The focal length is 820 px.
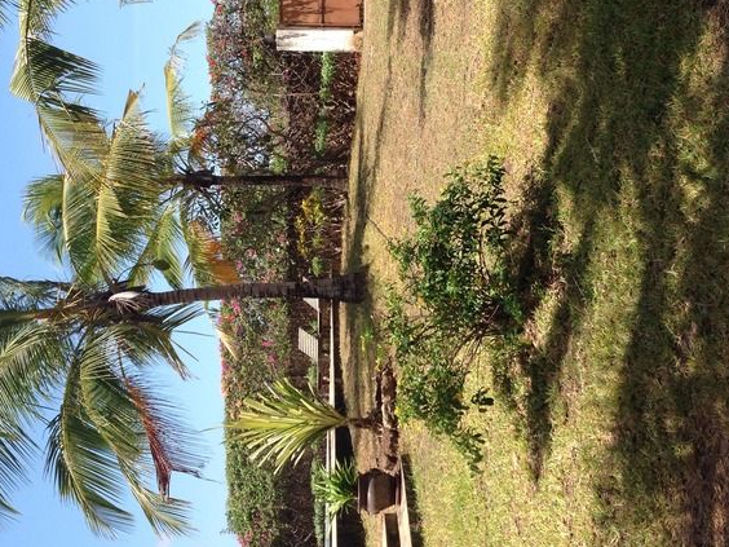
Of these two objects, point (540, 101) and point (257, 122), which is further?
point (257, 122)

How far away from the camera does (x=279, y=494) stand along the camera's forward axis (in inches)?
647

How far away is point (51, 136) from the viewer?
8141mm

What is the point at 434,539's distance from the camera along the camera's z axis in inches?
309

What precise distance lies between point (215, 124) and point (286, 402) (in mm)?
6549

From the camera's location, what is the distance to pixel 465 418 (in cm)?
705

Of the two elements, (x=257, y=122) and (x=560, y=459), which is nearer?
(x=560, y=459)

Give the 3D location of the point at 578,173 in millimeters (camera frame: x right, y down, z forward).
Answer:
(1467, -683, 5562)

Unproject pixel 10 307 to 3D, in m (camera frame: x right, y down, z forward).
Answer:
(-3.65, 0.34, 8.60)

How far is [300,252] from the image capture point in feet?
51.3

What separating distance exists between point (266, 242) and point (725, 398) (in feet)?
40.4

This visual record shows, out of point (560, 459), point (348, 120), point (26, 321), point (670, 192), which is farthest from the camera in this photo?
point (348, 120)

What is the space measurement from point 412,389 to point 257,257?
10.1 meters

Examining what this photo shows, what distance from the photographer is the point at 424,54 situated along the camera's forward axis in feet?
31.1

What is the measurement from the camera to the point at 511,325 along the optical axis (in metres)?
6.22

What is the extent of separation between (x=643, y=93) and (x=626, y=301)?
1.29m

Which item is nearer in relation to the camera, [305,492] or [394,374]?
[394,374]

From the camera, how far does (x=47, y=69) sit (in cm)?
784

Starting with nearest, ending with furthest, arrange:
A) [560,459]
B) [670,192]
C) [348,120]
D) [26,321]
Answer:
[670,192] → [560,459] → [26,321] → [348,120]

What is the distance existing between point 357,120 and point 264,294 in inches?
186

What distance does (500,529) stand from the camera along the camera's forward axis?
249 inches

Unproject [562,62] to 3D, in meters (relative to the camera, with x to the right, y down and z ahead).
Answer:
(1.47, -1.56, 5.96)

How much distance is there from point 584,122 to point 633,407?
2001 millimetres
